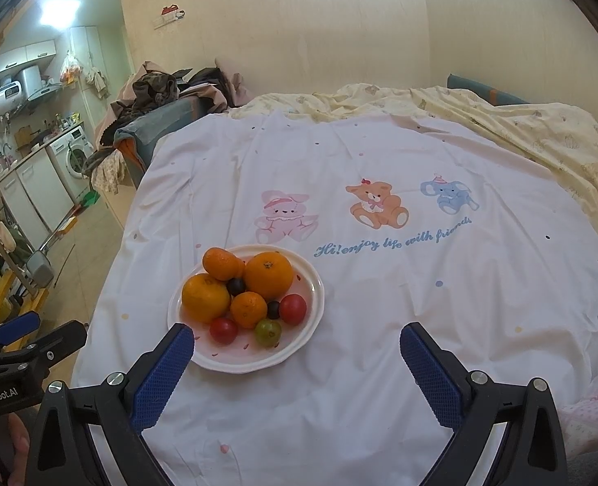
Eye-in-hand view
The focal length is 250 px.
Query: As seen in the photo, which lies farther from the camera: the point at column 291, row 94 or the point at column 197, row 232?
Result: the point at column 291, row 94
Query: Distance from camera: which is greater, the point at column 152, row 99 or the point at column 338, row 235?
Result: the point at column 152, row 99
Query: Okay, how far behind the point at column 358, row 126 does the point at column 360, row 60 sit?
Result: 54.2 cm
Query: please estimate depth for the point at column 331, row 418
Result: 18.7 cm
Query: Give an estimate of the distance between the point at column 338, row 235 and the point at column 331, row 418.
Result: 25.9 cm
